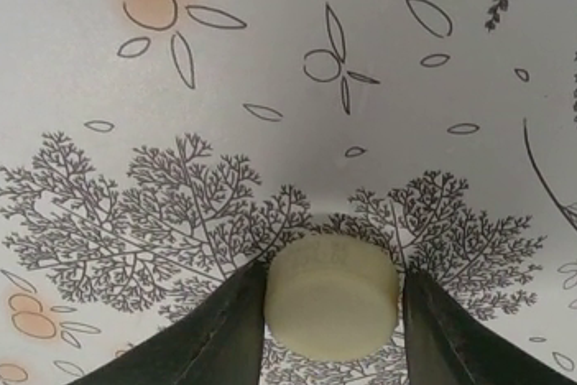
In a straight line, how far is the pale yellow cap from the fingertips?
1.2 cm
